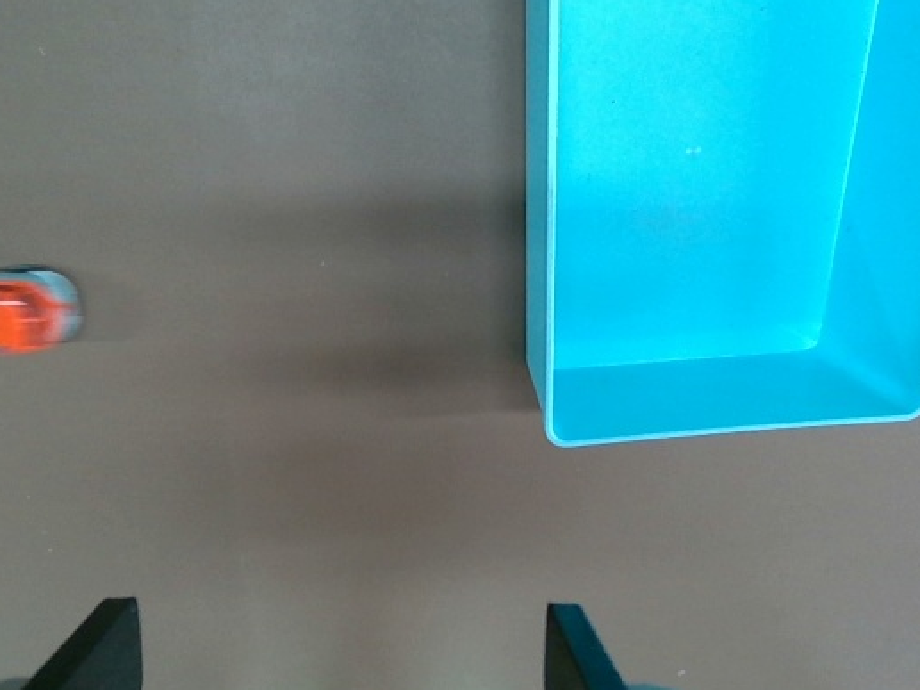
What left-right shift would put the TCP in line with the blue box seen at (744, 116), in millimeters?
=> 244 millimeters to the right to line up with the blue box seen at (744, 116).
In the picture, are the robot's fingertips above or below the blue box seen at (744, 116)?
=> In the picture, the robot's fingertips are below the blue box seen at (744, 116).
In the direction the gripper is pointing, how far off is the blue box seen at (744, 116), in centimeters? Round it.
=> Approx. 31 centimeters.
